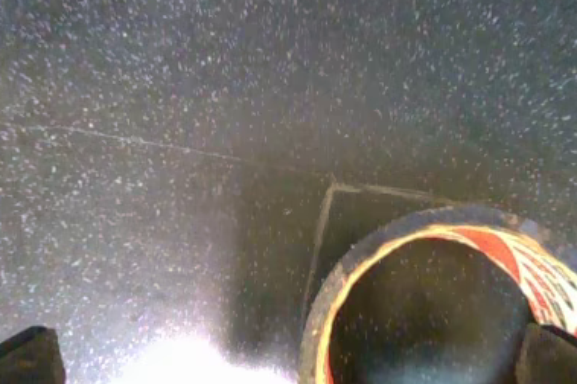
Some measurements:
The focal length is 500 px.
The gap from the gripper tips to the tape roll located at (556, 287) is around 87 mm.
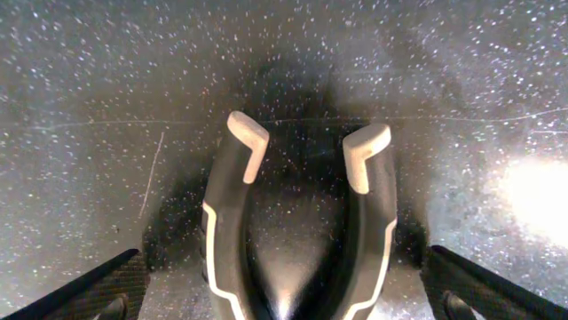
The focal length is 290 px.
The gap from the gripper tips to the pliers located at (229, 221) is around 26 mm.
